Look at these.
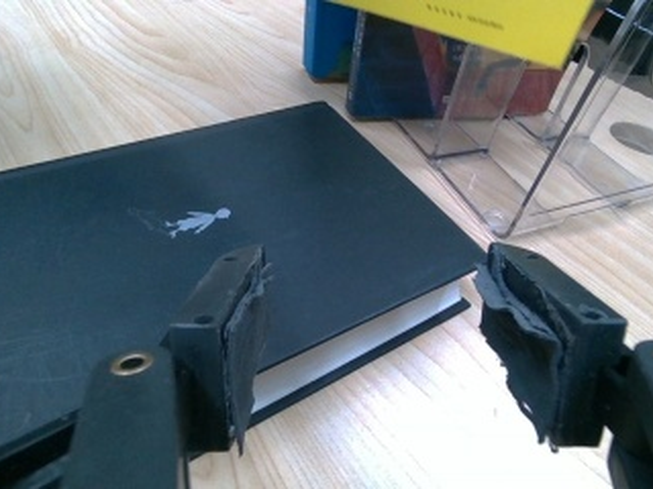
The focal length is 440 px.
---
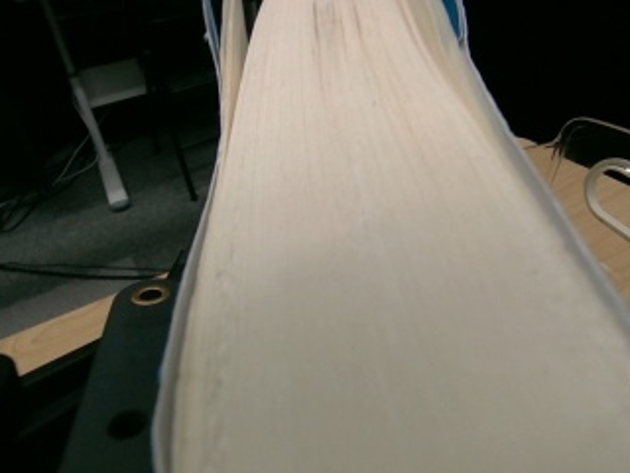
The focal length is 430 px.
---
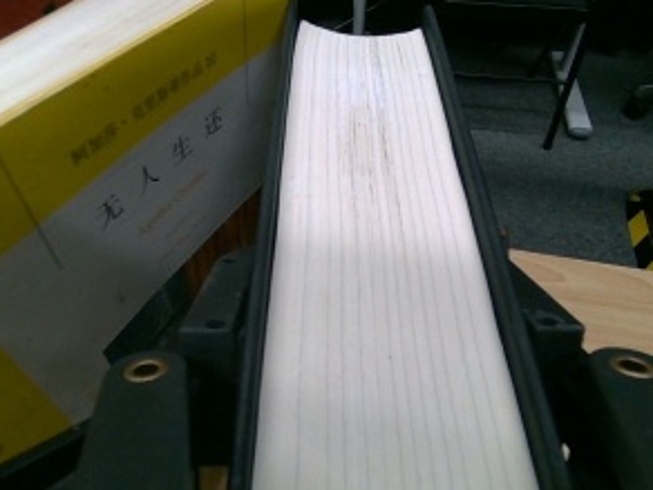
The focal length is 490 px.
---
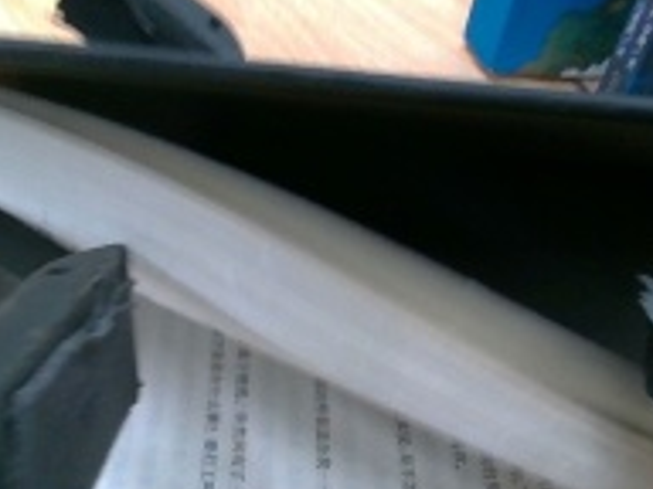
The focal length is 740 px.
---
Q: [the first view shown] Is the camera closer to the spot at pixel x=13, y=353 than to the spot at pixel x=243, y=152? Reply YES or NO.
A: YES
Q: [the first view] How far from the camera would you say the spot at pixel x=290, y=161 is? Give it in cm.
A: approximately 22.6 cm
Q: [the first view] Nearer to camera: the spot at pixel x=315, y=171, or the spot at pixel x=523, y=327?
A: the spot at pixel x=523, y=327
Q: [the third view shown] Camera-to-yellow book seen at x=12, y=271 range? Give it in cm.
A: approximately 9.1 cm
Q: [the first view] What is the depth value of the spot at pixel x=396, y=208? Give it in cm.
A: approximately 20.7 cm
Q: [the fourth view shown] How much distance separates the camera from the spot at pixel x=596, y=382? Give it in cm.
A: approximately 10.4 cm
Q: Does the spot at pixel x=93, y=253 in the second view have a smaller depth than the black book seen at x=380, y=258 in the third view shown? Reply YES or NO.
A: NO
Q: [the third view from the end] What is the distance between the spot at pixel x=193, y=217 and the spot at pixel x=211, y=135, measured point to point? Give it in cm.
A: approximately 49.2 cm
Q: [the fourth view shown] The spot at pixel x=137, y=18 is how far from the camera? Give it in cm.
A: approximately 15.0 cm
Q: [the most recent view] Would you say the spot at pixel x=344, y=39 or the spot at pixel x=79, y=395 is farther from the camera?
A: the spot at pixel x=344, y=39
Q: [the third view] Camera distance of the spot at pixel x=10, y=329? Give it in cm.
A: approximately 9.4 cm
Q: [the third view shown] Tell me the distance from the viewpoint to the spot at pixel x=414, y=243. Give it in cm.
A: approximately 8.7 cm
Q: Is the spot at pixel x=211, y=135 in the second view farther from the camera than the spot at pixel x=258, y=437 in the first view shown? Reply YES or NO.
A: YES
